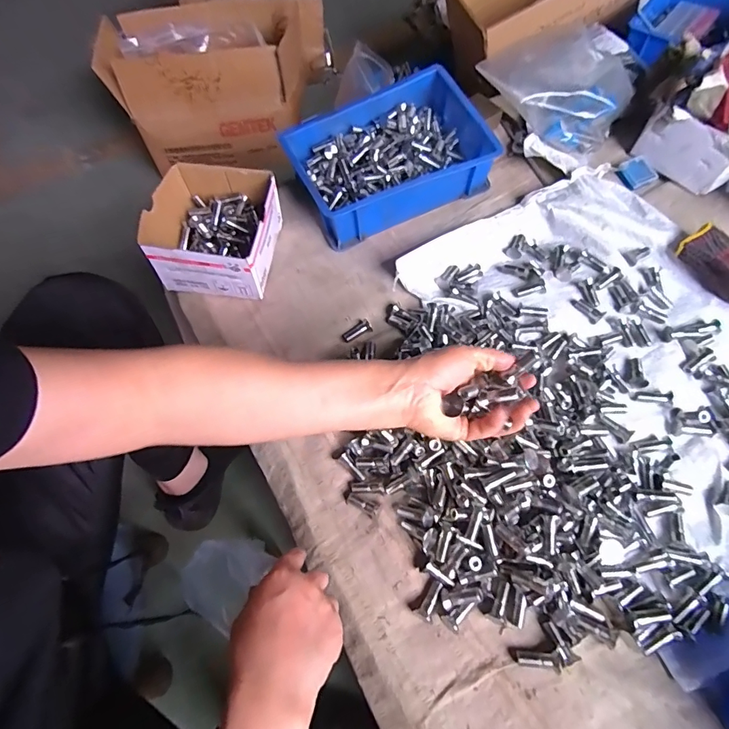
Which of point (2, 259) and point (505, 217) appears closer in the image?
point (505, 217)

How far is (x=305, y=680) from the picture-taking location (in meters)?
0.28

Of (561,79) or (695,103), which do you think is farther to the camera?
(561,79)

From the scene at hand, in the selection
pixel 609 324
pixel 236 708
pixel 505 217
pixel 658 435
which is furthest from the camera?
pixel 505 217

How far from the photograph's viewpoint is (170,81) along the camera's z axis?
92.6cm

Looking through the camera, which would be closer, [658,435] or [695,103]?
[658,435]

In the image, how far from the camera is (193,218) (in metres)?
0.57

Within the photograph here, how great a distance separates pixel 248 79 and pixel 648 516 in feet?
3.50

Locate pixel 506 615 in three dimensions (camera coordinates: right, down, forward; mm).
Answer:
(128, 228, 399)

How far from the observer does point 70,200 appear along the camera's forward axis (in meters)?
1.23

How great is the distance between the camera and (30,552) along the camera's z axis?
0.27 m

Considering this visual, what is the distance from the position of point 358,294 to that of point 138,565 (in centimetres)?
43.3

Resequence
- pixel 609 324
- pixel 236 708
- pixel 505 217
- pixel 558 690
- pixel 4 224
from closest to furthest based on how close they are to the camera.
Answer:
pixel 236 708 → pixel 558 690 → pixel 609 324 → pixel 505 217 → pixel 4 224

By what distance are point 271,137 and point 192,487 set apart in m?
0.84

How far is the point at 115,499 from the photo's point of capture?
0.51 m

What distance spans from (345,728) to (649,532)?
448 millimetres

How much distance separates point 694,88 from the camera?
22.21 inches

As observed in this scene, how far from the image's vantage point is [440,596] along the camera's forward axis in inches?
16.04

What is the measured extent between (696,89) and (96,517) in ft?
2.90

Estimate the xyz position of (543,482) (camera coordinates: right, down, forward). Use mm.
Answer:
(174, 115, 428)

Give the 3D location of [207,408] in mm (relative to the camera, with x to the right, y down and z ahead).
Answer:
(-114, 32, 317)

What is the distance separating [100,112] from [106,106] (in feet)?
0.12

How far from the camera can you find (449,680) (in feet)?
1.26
